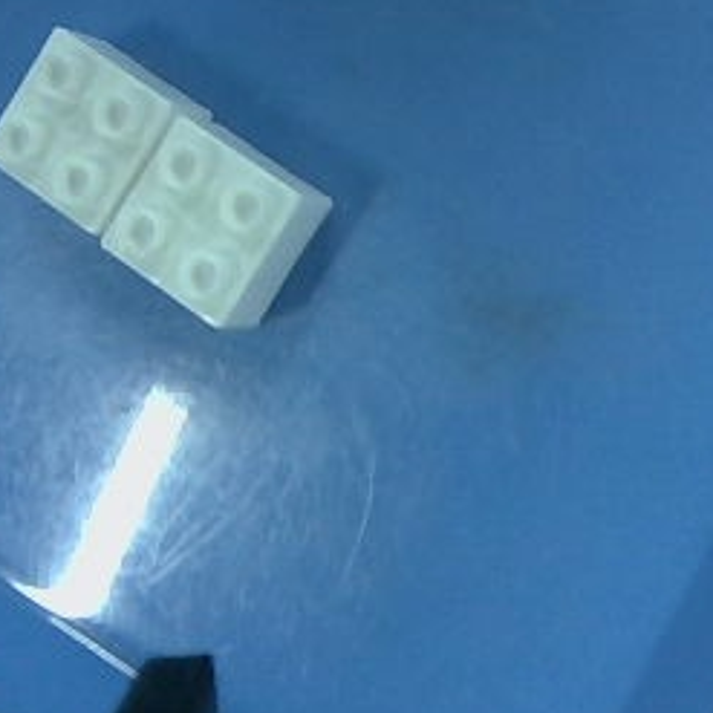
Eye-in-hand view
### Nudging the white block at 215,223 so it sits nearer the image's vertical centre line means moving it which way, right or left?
Right

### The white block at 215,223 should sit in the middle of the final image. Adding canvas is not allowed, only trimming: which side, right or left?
Right

